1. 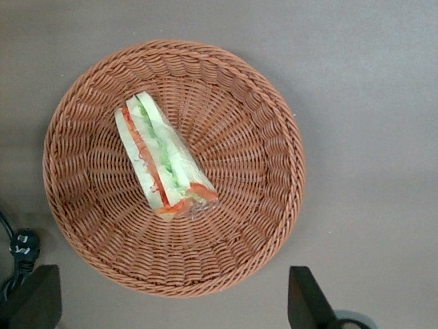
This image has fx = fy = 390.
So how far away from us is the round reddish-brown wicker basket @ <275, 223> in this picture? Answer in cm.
About 44.5 centimetres

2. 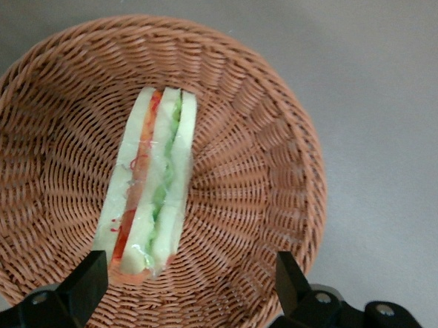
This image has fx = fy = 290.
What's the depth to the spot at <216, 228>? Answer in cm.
About 27.4 centimetres

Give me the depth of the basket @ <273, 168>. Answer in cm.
About 26.7 centimetres

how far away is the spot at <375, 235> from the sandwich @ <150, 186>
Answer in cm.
About 24.3 centimetres

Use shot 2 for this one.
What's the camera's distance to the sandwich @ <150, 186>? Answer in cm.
About 18.8 centimetres

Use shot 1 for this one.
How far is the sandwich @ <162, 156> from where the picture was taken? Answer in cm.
About 38.3 centimetres

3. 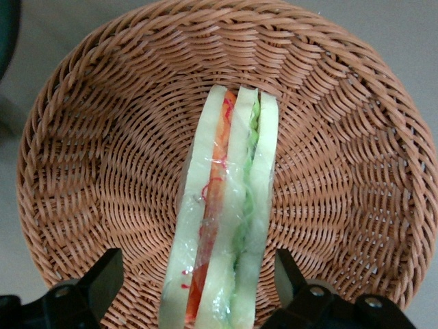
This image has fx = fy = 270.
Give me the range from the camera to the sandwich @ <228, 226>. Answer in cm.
About 13.9 centimetres

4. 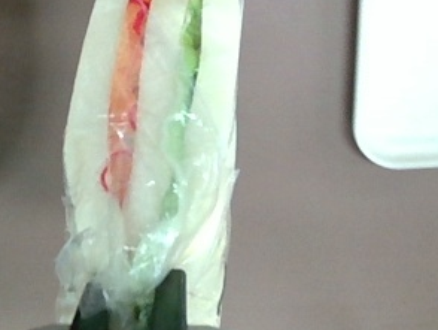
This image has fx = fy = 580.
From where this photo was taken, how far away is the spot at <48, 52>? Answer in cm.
About 37.9 centimetres

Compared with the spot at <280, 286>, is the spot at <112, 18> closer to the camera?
Yes

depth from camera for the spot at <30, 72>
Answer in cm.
About 38.4 centimetres

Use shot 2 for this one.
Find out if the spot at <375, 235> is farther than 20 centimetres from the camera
Yes

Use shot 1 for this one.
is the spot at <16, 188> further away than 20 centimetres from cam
Yes

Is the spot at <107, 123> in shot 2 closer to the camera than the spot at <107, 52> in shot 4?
No

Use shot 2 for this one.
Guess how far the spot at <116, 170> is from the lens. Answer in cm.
About 19.1 centimetres

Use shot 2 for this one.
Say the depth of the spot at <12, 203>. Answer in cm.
About 24.9 centimetres

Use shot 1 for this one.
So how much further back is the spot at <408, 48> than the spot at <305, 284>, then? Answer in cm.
About 31.3 centimetres

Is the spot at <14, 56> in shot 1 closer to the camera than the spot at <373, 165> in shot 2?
No

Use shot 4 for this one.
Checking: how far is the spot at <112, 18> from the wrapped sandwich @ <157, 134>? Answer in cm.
About 4.4 centimetres

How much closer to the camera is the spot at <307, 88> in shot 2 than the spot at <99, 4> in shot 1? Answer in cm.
16.6 centimetres

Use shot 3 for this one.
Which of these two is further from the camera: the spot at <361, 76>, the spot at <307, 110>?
The spot at <307, 110>

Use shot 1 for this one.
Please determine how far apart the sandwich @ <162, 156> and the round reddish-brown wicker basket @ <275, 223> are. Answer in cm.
About 15.4 centimetres

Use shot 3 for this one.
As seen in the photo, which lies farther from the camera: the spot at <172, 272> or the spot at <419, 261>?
The spot at <419, 261>

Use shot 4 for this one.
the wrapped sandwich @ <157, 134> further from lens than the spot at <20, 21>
No

